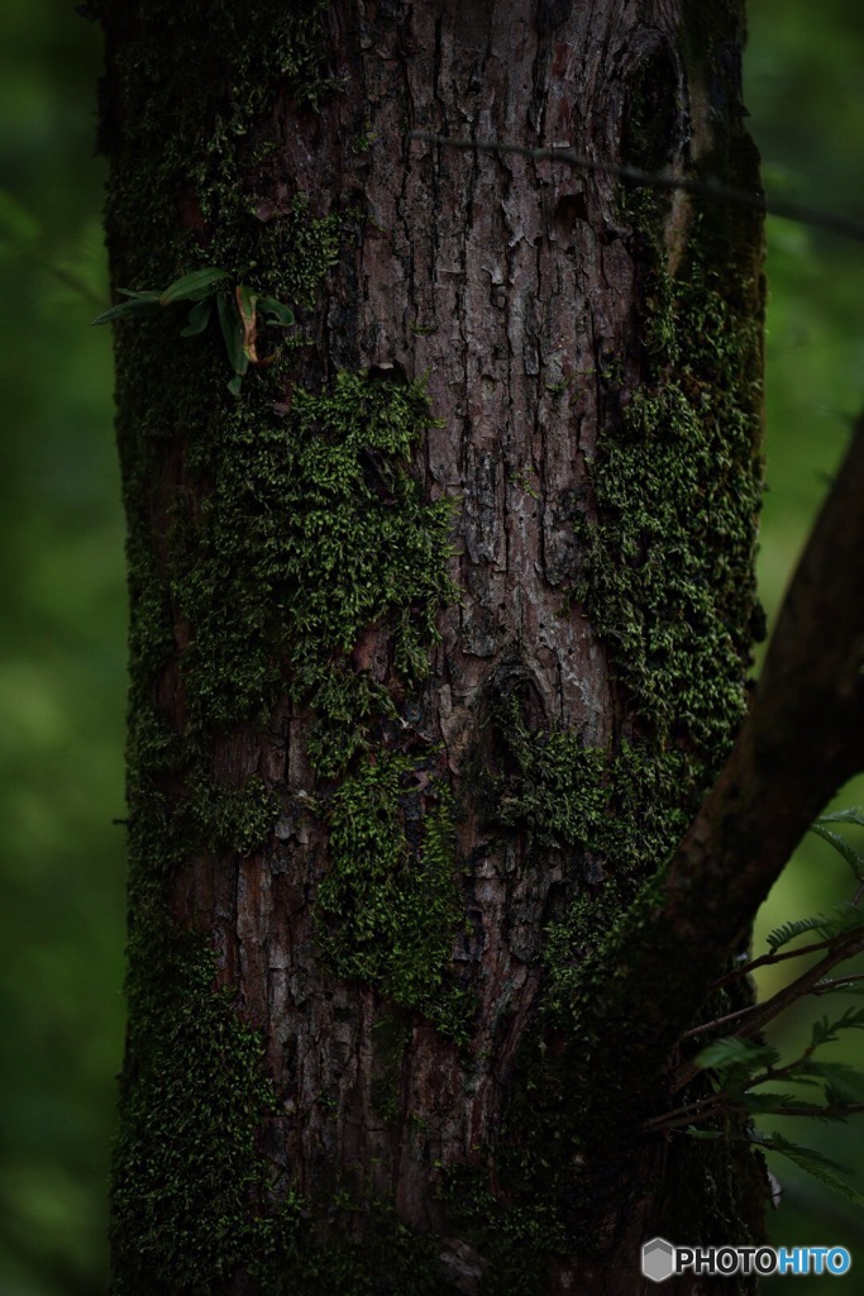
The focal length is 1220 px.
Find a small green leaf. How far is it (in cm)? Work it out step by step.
Location: (736, 1056)
Opposite edges: (693, 1059), (778, 1056)
Apparent size = √((778 - 693)² + (1059 - 1056)²) = 85 px
Actual size ≈ 4.0 cm
Distance = focal length × actual size / apparent size = 1220 × 4.0 / 85 = 57.4 cm
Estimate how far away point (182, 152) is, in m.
0.736
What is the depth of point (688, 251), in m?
0.747
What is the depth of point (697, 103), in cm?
74.6
